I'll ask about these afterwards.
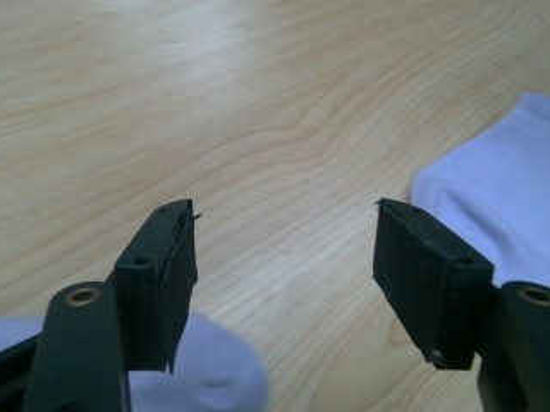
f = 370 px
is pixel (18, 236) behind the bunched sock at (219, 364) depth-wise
Yep.
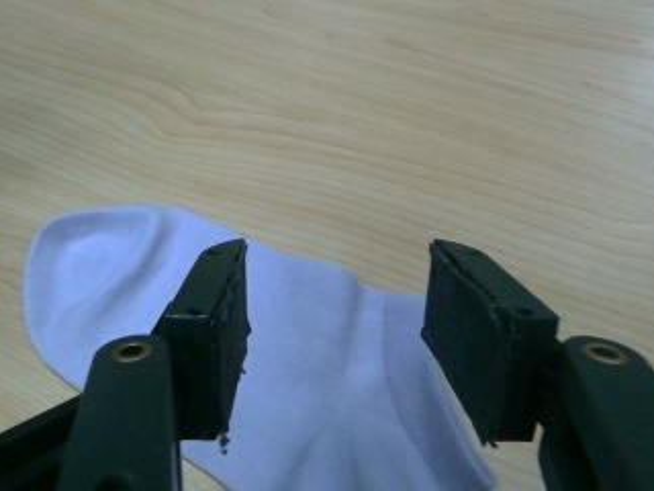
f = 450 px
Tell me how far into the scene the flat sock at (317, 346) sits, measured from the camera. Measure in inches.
6.3
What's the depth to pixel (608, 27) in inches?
11.4
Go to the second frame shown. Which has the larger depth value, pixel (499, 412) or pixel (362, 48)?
pixel (362, 48)
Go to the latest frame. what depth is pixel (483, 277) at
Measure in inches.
3.3
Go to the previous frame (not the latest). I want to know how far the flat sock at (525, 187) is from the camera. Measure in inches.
8.6
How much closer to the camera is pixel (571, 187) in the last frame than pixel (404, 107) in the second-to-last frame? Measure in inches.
1.4
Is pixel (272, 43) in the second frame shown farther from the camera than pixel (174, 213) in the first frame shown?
Yep.
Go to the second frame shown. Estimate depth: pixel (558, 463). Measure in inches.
2.6
